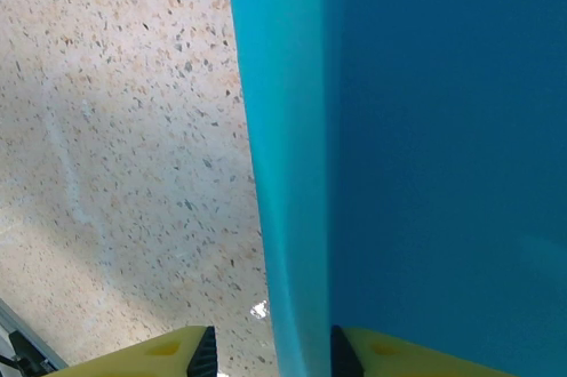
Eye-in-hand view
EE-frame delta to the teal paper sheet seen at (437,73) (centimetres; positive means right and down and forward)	3.6, -5.0, 3.0
